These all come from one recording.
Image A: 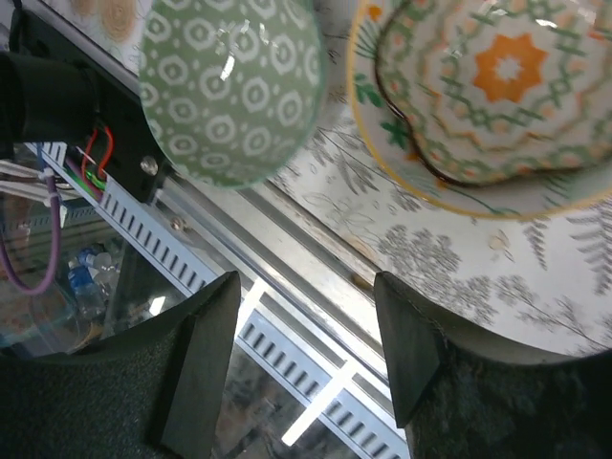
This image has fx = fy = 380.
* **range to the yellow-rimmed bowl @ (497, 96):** 6.7 in
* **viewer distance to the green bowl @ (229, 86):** 9.2 in
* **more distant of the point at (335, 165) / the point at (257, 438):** the point at (257, 438)
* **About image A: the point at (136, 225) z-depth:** 13.1 in
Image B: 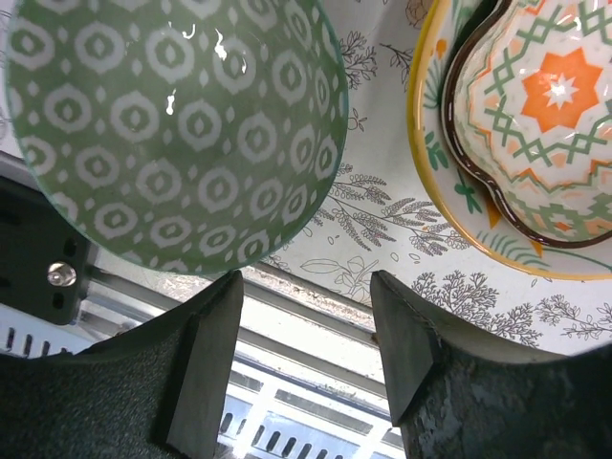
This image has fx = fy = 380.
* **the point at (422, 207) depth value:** 7.4 in
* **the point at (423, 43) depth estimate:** 4.3 in
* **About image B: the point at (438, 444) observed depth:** 3.0 in
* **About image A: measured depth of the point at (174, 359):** 3.1 in
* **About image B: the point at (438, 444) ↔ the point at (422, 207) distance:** 5.0 in
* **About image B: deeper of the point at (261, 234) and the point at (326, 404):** the point at (326, 404)
